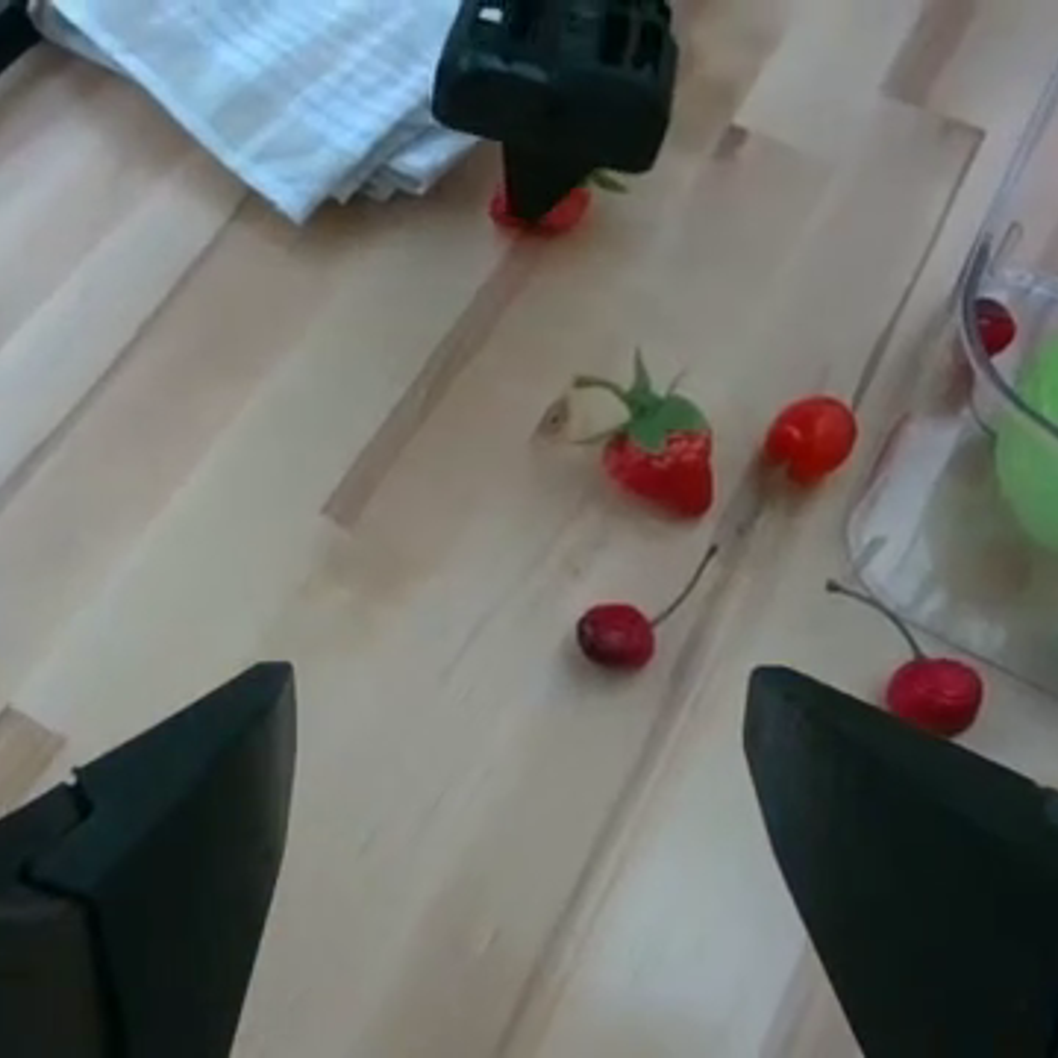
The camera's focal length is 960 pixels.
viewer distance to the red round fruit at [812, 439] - 285 mm
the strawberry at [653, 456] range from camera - 275 mm
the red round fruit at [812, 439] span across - 25 mm
